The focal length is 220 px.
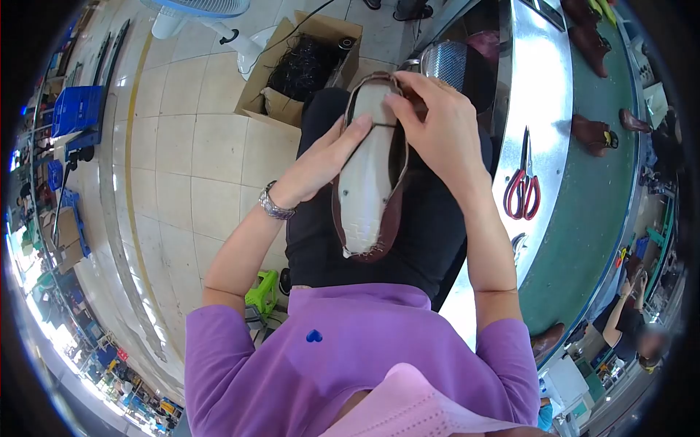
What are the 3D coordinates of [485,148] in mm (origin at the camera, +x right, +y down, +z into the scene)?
(266, -143, 369)

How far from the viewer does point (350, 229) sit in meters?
0.283

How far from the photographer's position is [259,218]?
264mm

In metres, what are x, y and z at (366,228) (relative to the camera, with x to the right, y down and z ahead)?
(0.019, 0.009, 0.280)

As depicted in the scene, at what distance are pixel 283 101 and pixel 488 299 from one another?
0.882 meters

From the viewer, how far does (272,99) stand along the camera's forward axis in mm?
762

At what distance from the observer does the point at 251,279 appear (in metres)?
0.304

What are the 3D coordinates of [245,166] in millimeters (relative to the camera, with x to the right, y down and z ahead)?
(-585, -300, 1116)

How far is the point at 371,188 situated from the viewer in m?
0.258

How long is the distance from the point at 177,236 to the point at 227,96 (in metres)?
1.033

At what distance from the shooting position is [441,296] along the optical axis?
475 millimetres

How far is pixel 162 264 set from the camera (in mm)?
1381

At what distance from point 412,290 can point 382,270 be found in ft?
0.231

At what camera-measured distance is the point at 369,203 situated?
26.3 cm

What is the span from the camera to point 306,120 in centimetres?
37.0
